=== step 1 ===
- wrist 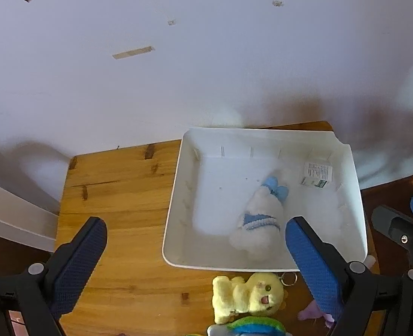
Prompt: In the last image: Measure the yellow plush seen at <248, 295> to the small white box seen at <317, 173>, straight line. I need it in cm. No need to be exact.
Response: 24

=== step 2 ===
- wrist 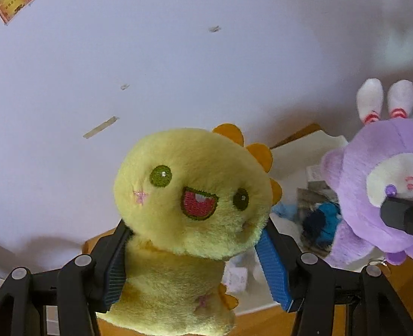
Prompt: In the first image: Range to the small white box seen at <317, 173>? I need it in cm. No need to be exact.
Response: 38

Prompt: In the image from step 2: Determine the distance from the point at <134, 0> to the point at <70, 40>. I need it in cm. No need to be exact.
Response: 9

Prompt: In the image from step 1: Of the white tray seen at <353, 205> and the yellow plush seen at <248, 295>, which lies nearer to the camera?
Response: yellow plush

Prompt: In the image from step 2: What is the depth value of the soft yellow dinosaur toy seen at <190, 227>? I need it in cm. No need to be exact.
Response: 9

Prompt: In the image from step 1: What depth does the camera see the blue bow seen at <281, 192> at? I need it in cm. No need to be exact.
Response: 38

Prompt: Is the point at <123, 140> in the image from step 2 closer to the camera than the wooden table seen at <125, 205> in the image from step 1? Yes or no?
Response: yes

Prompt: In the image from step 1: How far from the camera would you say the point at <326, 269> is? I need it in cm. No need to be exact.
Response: 7

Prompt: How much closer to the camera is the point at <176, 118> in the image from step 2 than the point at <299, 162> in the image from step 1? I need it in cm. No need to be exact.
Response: 8

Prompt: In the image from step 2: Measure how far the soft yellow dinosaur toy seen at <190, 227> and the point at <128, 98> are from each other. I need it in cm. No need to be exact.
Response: 26

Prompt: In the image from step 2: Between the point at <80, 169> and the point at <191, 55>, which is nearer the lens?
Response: point at <191, 55>

